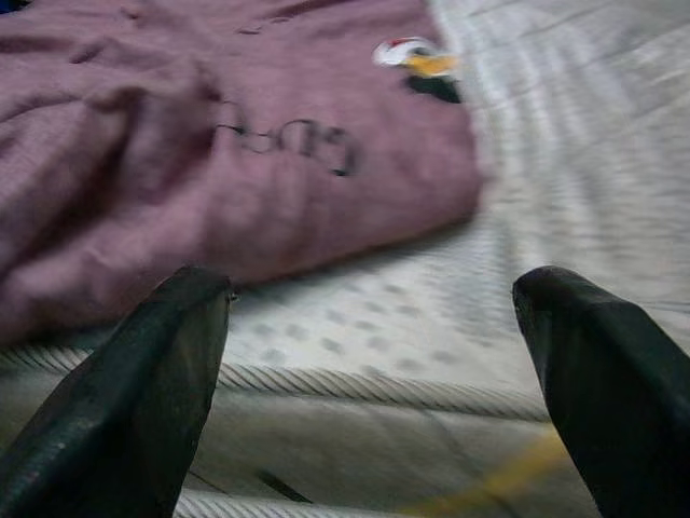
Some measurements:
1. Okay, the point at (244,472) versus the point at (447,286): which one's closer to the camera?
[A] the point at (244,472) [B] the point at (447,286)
A
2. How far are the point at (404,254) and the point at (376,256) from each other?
17mm
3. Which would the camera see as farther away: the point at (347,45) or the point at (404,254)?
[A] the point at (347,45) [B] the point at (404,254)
A
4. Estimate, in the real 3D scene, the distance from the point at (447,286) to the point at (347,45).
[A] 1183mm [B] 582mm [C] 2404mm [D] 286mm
D
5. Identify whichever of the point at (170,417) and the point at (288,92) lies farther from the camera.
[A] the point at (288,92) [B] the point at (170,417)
A
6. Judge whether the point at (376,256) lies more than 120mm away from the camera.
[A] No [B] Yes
B
